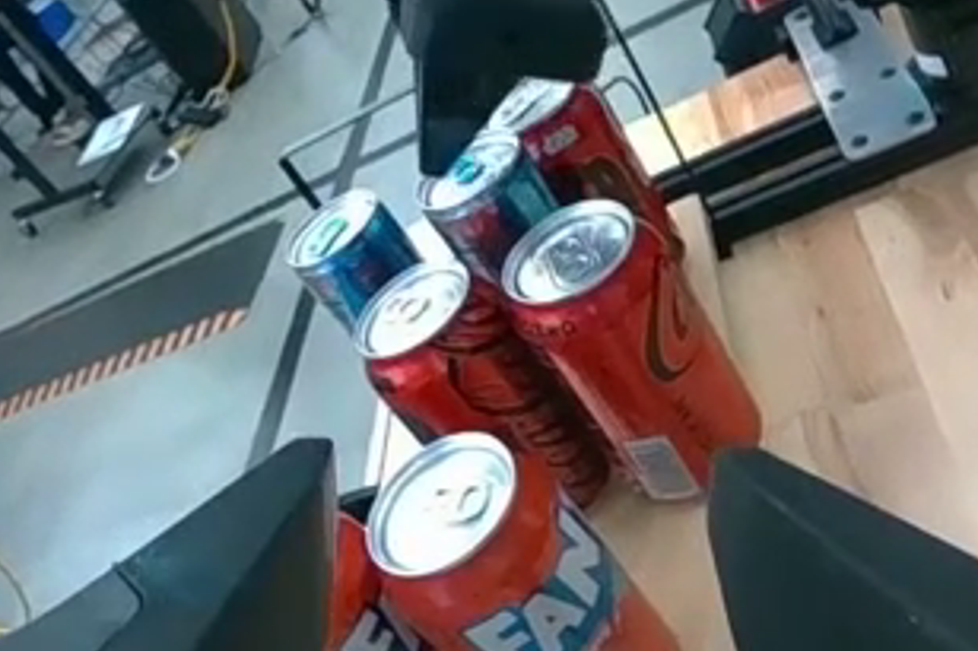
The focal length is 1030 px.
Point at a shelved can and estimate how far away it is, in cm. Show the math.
Location: (347, 249)
Opposite edges: (312, 289), (388, 216)
Span in pixels = √((388 - 312)² + (289 - 216)²) = 105 px
Physical span ≈ 4.8 cm
Depth = focal length · physical span / span in pixels = 1030 · 4.8 / 105 = 47.1 cm
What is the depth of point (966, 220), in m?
0.52
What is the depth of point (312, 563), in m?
0.09
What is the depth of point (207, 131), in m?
4.24
